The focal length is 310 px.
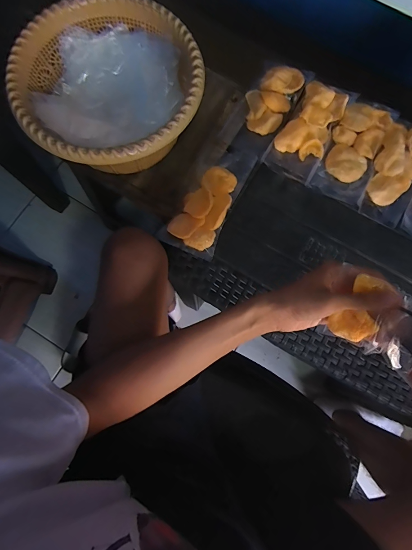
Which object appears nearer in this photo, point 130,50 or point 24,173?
point 130,50

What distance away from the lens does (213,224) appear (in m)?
0.49

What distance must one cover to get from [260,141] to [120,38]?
0.27 meters

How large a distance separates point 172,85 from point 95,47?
128mm

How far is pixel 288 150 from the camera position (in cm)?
52.7

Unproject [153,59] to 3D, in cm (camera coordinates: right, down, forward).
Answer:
(-8.0, -32.6, 46.8)

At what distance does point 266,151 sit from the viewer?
20.74 inches

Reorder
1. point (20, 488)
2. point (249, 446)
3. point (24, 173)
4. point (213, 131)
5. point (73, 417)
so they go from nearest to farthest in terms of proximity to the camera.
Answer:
point (20, 488)
point (73, 417)
point (249, 446)
point (213, 131)
point (24, 173)

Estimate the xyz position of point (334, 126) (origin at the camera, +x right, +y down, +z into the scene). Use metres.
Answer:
(0.222, -0.256, 0.533)

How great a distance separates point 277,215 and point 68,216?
0.73 m

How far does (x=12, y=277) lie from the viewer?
750 mm

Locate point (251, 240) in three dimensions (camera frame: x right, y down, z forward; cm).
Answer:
(7.5, -5.8, 50.9)

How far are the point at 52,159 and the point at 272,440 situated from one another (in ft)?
3.10

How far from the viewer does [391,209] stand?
50.7 cm

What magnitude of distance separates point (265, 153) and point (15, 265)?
2.157 feet

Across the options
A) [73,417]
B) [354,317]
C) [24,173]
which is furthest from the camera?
[24,173]

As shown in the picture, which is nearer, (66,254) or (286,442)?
(286,442)

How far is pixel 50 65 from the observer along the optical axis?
472 mm

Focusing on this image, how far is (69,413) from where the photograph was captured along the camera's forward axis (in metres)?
0.30

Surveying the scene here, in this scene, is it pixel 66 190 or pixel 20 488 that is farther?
pixel 66 190

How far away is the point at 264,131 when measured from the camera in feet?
1.75

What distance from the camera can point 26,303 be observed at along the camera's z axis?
0.81 meters

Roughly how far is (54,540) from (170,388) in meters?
0.19
